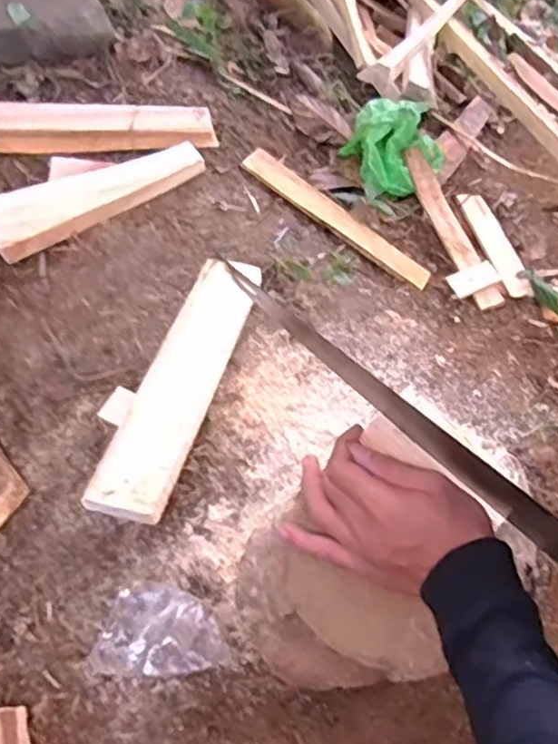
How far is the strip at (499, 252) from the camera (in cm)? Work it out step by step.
Edge pixels: (466, 194), (525, 297)
Actual size: about 17.8 cm
Apparent size = sqrt((525 - 466)^2 + (297 - 194)^2) = 119 px
Focal length: about 660 px
Distance from the camera = focal length * actual size / apparent size = 660 * 17.8 / 119 = 98.7 cm
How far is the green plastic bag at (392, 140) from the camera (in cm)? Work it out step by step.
Edge pixels: (338, 153), (443, 154)
Actual size: about 16.1 cm
Apparent size = sqrt((443 - 338)^2 + (154 - 153)^2) = 105 px
Distance from the camera = focal length * actual size / apparent size = 660 * 16.1 / 105 = 101.2 cm
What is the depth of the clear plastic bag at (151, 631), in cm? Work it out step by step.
Edge pixels: (86, 660), (233, 660)
Actual size: about 12.5 cm
Apparent size = 233 - 86 = 147 px
Distance from the camera = focal length * actual size / apparent size = 660 * 12.5 / 147 = 56.1 cm
